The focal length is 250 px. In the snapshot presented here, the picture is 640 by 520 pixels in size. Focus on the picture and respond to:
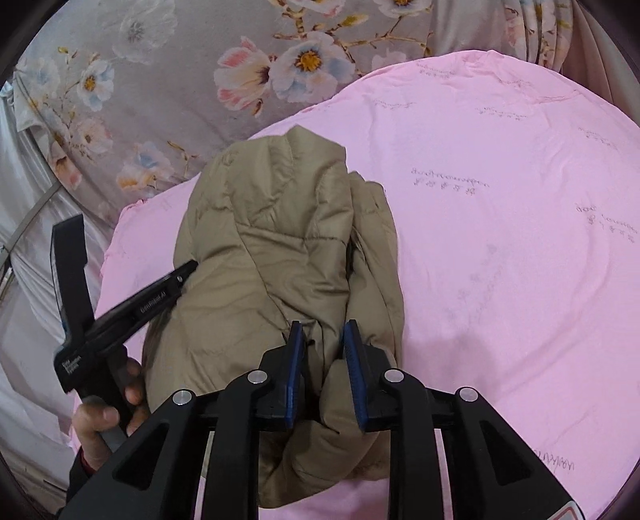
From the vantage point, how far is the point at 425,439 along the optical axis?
4.8cm

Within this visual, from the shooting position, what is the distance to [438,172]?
0.855ft

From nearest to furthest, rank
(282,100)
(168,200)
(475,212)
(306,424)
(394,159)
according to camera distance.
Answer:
(306,424), (475,212), (394,159), (282,100), (168,200)

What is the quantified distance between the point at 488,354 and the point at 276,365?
0.466 ft

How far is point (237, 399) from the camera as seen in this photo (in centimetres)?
6.3

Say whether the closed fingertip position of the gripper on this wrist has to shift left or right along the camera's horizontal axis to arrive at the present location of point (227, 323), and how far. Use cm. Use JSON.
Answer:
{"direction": "left", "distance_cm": 5.7}

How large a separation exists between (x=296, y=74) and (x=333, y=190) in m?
0.57

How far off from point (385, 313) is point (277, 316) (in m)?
0.06

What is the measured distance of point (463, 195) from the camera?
0.22 meters

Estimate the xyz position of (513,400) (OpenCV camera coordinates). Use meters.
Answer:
(0.124, 0.086, 0.106)

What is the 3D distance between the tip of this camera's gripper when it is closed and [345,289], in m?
0.03

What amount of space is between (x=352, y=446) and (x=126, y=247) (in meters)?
0.82

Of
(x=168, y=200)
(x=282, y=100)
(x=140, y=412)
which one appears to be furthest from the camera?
(x=168, y=200)

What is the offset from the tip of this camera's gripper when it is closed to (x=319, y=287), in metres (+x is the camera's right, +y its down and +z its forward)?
(-0.003, -0.026, 0.001)

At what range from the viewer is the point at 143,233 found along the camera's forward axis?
23.41 inches

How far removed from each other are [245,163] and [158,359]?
17.0 cm

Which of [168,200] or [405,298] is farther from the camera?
[168,200]

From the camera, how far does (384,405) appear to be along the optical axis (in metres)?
0.07

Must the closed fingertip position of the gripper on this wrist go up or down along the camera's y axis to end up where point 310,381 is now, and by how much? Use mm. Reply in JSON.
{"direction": "down", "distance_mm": 19}

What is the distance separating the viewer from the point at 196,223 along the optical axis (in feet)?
0.72

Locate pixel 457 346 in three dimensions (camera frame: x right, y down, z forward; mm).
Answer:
(95, 55, 150)

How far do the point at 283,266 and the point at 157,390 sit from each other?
0.13 metres

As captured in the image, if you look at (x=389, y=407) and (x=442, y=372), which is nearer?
(x=389, y=407)

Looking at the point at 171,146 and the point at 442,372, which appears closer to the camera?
the point at 442,372

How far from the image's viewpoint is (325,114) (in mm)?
511

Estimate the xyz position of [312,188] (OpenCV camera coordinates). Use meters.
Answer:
(-0.006, -0.051, 0.150)

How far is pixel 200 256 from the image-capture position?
0.20 meters
